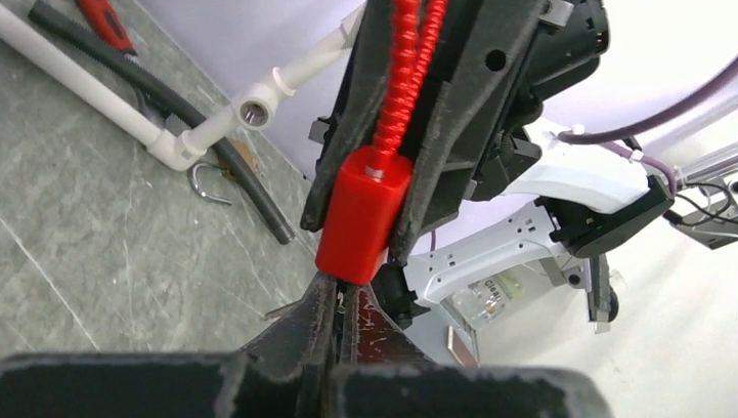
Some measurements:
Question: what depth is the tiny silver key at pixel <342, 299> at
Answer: approximately 113 millimetres

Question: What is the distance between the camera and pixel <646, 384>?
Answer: approximately 1626 millimetres

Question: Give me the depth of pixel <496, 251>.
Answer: approximately 547 millimetres

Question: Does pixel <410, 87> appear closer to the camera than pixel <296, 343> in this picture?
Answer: no

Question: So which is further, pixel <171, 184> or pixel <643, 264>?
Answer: pixel <643, 264>

